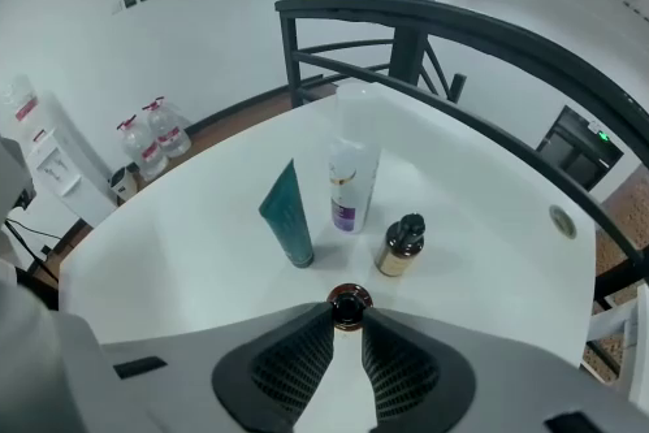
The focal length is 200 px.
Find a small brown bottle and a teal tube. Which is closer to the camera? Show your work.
Small brown bottle: pixel (405, 236), depth ≈ 13.3 cm
Teal tube: pixel (281, 208), depth ≈ 11.0 cm
Compare the depths: 11.0 < 13.3
Closer: teal tube
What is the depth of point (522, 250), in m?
0.202
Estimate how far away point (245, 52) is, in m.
1.500
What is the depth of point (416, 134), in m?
0.328
